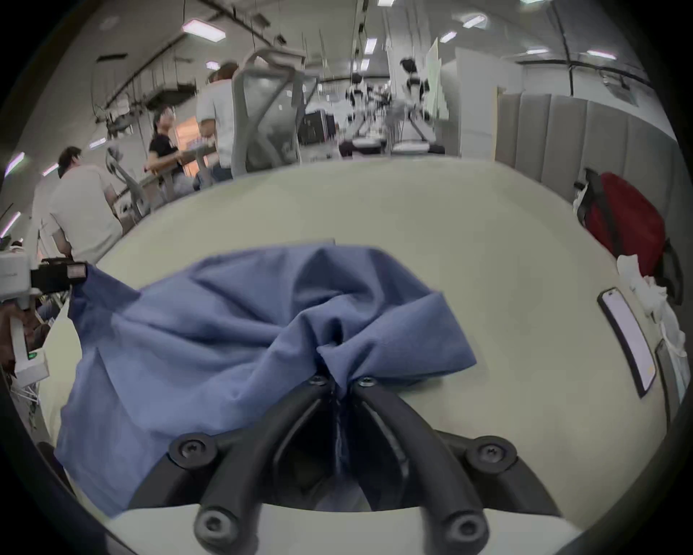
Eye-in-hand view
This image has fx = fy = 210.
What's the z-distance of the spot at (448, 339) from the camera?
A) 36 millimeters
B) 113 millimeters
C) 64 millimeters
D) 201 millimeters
B)
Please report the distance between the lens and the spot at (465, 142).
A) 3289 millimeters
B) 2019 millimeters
B)
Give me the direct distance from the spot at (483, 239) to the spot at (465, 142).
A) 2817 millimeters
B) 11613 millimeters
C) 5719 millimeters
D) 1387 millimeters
A)
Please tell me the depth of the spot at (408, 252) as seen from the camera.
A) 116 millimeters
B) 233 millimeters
B)
